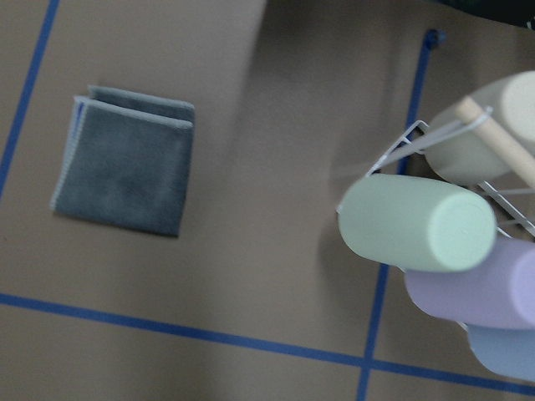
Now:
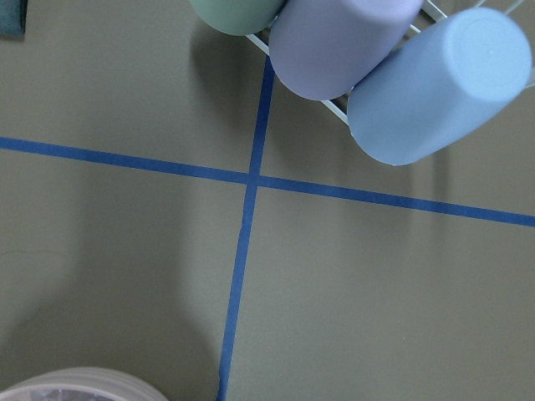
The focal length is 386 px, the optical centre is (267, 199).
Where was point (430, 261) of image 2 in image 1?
out of view
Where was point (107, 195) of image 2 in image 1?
out of view
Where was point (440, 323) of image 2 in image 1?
out of view
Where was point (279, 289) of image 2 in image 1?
out of view
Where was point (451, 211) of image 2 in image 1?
out of view
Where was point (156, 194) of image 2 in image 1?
out of view
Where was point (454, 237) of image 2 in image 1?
out of view
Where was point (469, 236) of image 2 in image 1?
out of view
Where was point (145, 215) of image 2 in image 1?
out of view
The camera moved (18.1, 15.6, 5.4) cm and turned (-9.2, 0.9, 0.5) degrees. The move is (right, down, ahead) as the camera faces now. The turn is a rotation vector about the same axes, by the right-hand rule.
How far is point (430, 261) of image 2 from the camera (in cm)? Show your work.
In image 1: out of view, so can't triangulate
Depth by eye ~ 37.2 cm
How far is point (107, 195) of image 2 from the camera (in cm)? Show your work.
In image 1: out of view, so can't triangulate
Depth by eye ~ 34.7 cm
